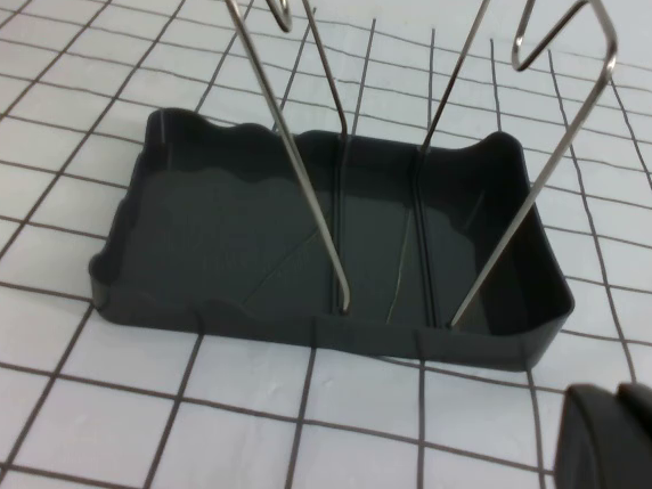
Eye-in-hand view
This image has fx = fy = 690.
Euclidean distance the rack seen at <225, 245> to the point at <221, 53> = 0.194 metres
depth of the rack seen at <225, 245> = 0.342 metres
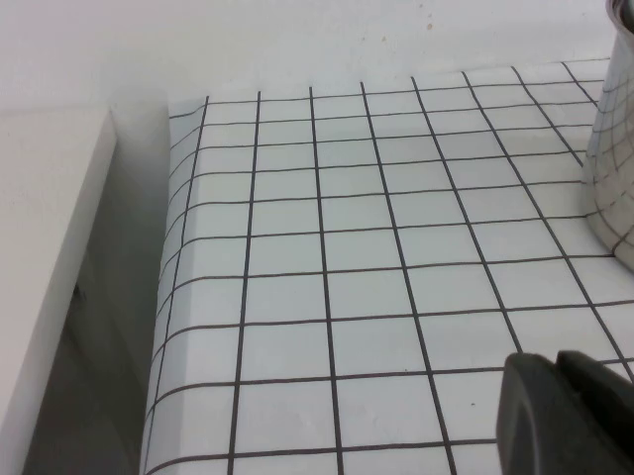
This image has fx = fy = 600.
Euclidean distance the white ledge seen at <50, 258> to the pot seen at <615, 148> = 0.353 metres
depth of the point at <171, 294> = 0.375 metres
